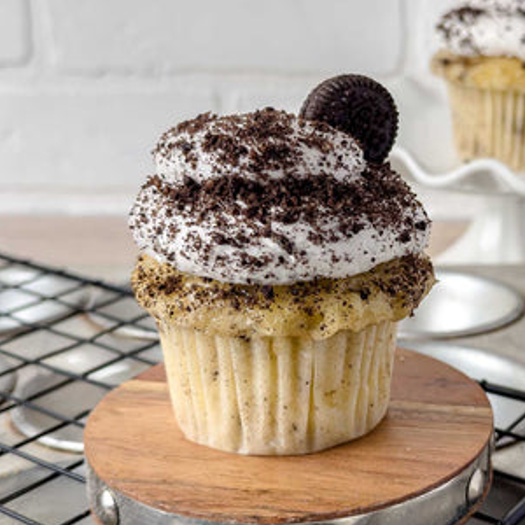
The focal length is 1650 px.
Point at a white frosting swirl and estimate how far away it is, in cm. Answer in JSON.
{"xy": [273, 203], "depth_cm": 40.8}
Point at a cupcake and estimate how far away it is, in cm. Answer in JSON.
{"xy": [280, 268], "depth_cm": 40.5}
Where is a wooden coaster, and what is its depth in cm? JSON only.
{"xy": [291, 490], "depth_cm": 41.3}
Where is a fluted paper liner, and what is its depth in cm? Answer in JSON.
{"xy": [279, 387], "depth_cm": 43.0}
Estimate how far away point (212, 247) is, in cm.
40.4
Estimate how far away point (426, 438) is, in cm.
44.0
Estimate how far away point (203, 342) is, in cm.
42.8
